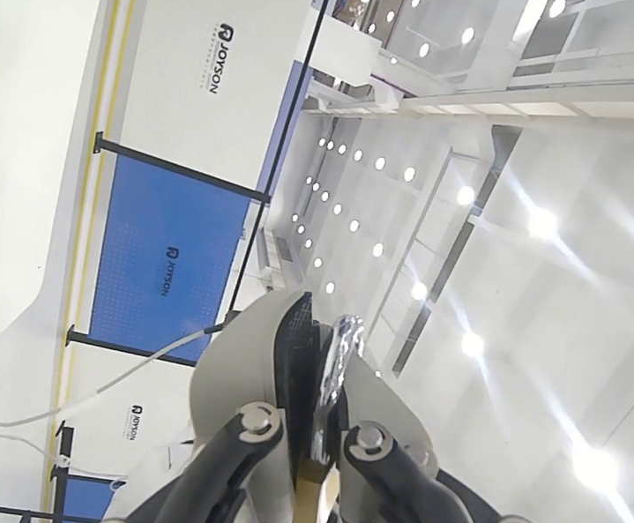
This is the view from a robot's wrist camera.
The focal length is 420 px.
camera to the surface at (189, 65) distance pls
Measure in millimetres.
2813mm.
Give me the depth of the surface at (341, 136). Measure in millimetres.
8023mm.
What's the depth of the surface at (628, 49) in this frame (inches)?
155.5in.
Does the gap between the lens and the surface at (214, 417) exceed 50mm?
Yes.
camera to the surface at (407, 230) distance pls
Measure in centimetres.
640.7cm.
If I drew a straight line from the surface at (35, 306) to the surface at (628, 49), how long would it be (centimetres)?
522.3cm.
